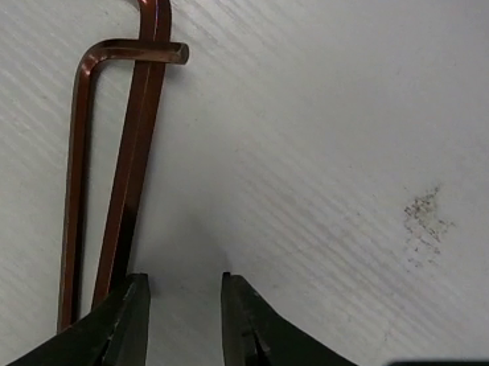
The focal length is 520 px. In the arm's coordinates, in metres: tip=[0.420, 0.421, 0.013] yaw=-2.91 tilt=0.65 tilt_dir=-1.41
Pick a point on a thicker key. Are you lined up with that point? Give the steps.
Thicker key: at (150, 4)
Where the gripper would land if lowered straight down: (183, 284)
Error right in the image ~ -0.007 m
Error up in the image ~ 0.075 m
Image right, in the arm's axes = (cos(yaw), sin(yaw)) = (cos(-2.91), sin(-2.91)) = (-0.973, -0.230)
Image up, in the arm's axes = (-sin(yaw), cos(yaw)) = (0.230, -0.973)
Move = error right * image right + error up * image up = -0.007 * (-0.973, -0.230) + 0.075 * (0.230, -0.973) = (0.024, -0.071) m
New position = tip + move = (0.420, 0.421) + (0.024, -0.071) = (0.444, 0.350) m
Distance to move = sqrt(0.024**2 + (-0.071)**2) = 0.075 m
Lined up (within 0.02 m)? 0.075 >= 0.02, so no
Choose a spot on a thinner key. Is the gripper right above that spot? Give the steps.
Thinner key: at (75, 175)
Where the gripper would land if lowered straight down: (183, 284)
Error right in the image ~ -0.027 m
Error up in the image ~ 0.032 m
Image right, in the arm's axes = (cos(yaw), sin(yaw)) = (cos(-2.91), sin(-2.91)) = (-0.973, -0.230)
Image up, in the arm's axes = (-sin(yaw), cos(yaw)) = (0.230, -0.973)
Move = error right * image right + error up * image up = -0.027 * (-0.973, -0.230) + 0.032 * (0.230, -0.973) = (0.034, -0.025) m
New position = tip + move = (0.420, 0.421) + (0.034, -0.025) = (0.454, 0.396) m
Distance to move = sqrt(0.034**2 + (-0.025)**2) = 0.042 m
Lined up (within 0.02 m)? 0.042 >= 0.02, so no
